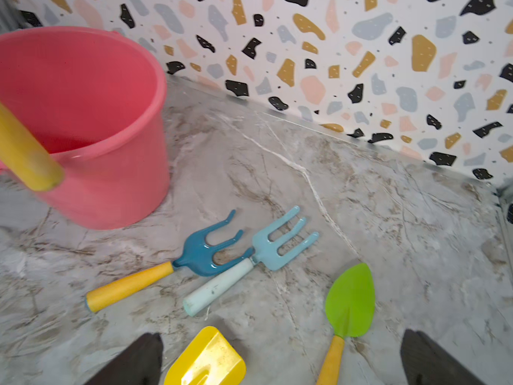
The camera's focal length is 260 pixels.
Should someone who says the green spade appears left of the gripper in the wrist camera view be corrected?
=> yes
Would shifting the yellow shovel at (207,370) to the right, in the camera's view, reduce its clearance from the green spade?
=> yes
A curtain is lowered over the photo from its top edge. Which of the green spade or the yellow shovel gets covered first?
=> the green spade
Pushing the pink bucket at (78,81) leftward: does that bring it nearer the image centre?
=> no
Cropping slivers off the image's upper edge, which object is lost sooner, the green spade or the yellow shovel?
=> the green spade
